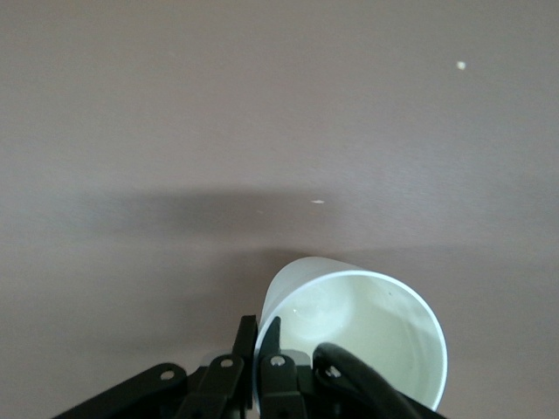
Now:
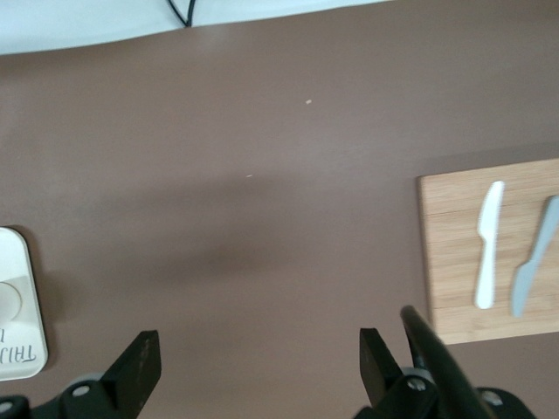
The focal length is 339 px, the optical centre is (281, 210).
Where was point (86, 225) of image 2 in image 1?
out of view
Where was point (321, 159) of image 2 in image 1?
[466, 186]
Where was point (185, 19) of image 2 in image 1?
out of view
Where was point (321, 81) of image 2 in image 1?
[485, 27]
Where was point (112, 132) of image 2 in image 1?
[58, 87]
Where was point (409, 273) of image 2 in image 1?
out of view
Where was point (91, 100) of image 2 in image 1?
[27, 24]
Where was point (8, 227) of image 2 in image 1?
out of view
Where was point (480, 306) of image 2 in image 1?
out of view
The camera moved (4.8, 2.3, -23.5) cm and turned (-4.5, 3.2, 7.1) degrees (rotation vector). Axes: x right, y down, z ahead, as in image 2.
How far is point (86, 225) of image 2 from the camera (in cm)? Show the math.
Same point in image 1: out of view, so can't triangulate
Depth: about 46.9 cm
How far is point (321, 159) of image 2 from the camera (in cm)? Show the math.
Same point in image 1: (466, 186)
Lens distortion: small
Without the rotation = (466, 186) rotated by (4.5, -3.2, -7.1) degrees = (438, 139)
Shift in x = 438 - 321 = 117 px
Pixels from centre = 438 - 281 = 157 px
Depth = (focal length * move right - pixels from centre * move ahead) / shift = (339 * 4.8 - 157 * (-23.5)) / 117 = (1627.2 - (-3689.5)) / 117 = 5316.7 / 117 = 45.4 cm
